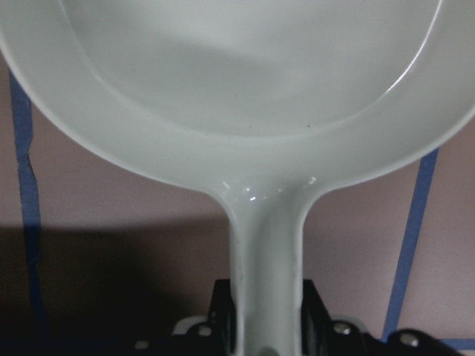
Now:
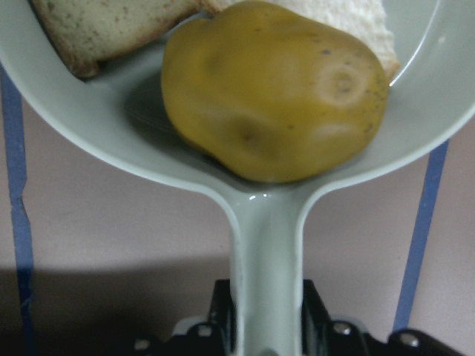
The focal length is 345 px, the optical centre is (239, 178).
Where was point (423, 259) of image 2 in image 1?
[421, 218]
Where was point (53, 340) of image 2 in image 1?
[59, 298]
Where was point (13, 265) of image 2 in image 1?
[20, 224]
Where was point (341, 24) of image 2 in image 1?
out of view
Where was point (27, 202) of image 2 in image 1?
[33, 160]
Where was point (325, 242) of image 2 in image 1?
[326, 201]
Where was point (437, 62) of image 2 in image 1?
[438, 18]
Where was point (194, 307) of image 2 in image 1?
[198, 265]
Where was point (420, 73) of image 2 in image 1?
[421, 29]
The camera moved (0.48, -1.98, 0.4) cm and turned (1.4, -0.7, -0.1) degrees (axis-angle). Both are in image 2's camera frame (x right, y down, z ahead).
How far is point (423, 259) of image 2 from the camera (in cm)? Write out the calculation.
Same point in image 1: (421, 218)
Lens distortion: small
Without the rotation = (421, 218) rotated by (-1.4, 0.7, 0.1) degrees = (427, 227)
Parallax in y = 227 - 259 = -32 px
Pixels from centre = 227 - 178 = 49 px
Depth = (focal length * move down - pixels from centre * move ahead) / parallax = (345 * (-1.98) - 49 * 0.4) / (-32) = (-683.1 - 19.6) / (-32) = -702.7 / (-32) = 22.0 cm
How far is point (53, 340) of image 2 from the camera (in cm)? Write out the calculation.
Same point in image 1: (59, 298)
Lens distortion: small
Without the rotation = (59, 298) rotated by (-1.4, 0.7, 0.1) degrees = (63, 306)
Parallax in y = 306 - 340 = -34 px
Pixels from centre = 306 - 178 = 128 px
Depth = (focal length * move down - pixels from centre * move ahead) / parallax = (345 * (-1.98) - 128 * 0.4) / (-34) = (-683.1 - 51.2) / (-34) = -734.3 / (-34) = 21.6 cm
